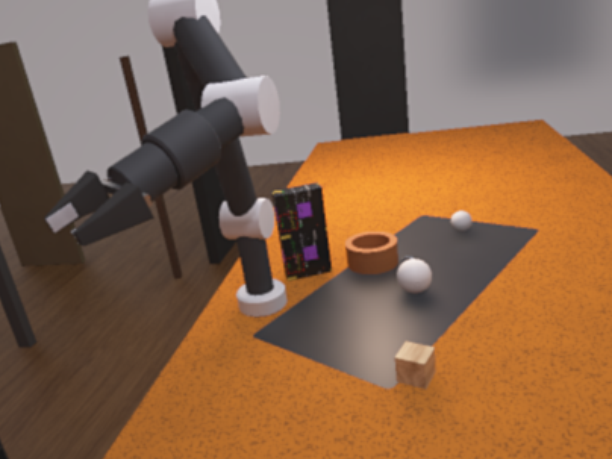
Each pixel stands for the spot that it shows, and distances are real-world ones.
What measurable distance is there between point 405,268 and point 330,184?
2.458 feet

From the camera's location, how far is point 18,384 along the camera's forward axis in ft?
7.620

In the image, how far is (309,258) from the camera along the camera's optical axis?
102.5 cm

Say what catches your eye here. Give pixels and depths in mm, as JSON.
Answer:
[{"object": "bulb", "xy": [414, 274], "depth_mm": 895}, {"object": "cube", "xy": [415, 365], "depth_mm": 681}, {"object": "box", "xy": [302, 231], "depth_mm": 1002}]

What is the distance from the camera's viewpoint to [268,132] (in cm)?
62.0

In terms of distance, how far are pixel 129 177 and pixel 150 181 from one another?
2.2 cm

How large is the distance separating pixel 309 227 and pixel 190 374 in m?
0.368

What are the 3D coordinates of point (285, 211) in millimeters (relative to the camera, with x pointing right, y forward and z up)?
(-40, 981, 34)

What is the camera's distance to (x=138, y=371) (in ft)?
7.555

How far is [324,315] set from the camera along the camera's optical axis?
35.10 inches

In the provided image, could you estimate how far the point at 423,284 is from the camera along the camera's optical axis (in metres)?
0.898

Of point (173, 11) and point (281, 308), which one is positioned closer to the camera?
point (173, 11)

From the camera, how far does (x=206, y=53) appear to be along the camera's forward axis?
642 mm

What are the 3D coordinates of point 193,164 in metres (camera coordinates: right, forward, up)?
(-0.122, 0.553, 0.070)

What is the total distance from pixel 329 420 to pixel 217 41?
0.499m

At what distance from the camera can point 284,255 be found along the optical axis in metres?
1.010

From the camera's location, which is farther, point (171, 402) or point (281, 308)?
point (281, 308)

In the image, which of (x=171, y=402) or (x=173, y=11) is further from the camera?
(x=171, y=402)
